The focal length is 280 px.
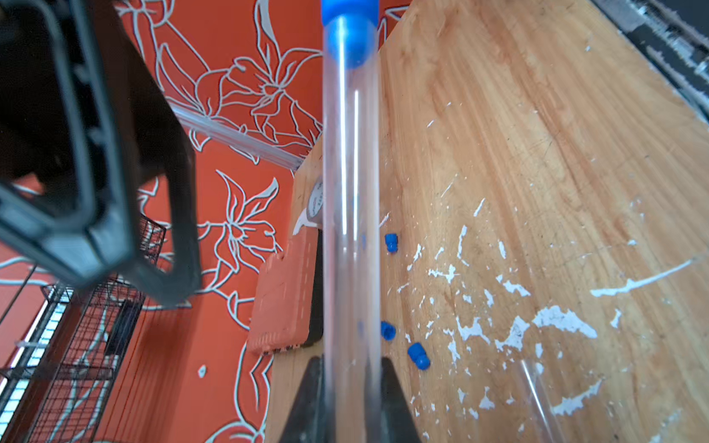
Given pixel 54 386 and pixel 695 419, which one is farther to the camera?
pixel 54 386

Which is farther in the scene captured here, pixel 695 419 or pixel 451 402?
pixel 451 402

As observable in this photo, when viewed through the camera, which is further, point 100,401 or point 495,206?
point 100,401

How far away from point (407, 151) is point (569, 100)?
0.204m

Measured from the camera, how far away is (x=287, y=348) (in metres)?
0.507

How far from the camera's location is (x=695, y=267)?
15.1 cm

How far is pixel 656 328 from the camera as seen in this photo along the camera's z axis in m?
0.158

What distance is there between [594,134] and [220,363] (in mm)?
706

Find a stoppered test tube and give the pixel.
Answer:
(350, 163)

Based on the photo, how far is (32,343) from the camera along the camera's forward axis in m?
0.457

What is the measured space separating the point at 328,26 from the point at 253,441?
2.368 feet

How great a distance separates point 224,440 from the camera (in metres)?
0.569

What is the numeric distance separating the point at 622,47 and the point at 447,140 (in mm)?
164

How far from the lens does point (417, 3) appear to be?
1.636ft

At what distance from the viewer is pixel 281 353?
2.007ft

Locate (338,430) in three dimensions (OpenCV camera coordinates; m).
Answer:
(-0.003, 0.044, 0.065)

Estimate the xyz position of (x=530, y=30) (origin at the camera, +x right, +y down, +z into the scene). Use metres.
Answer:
(0.177, -0.180, 0.278)

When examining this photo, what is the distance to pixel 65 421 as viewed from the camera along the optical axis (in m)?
0.454
